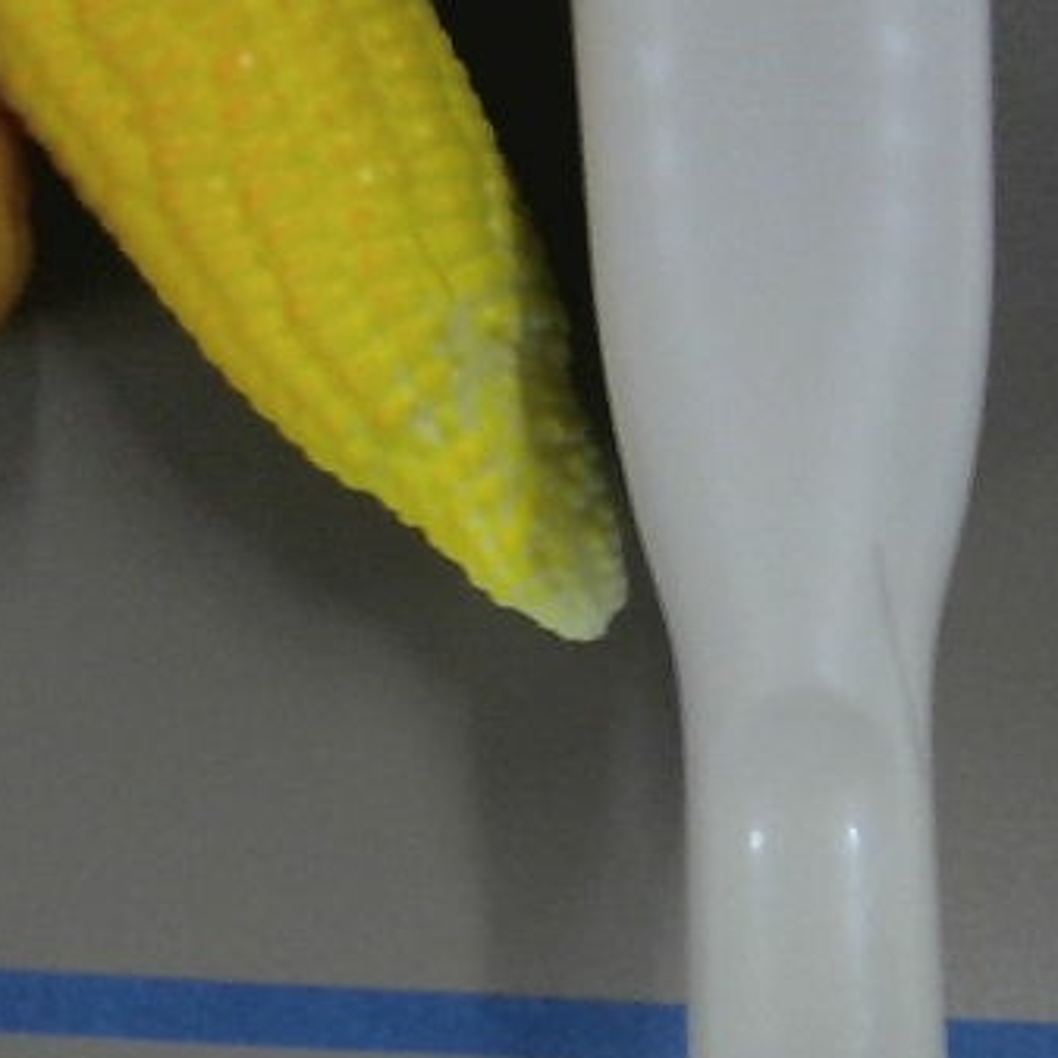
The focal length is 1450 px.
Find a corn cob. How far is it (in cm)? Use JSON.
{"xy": [249, 95], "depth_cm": 14.7}
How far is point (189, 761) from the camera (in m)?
0.21
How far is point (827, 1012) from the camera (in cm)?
11.7
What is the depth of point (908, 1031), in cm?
11.9
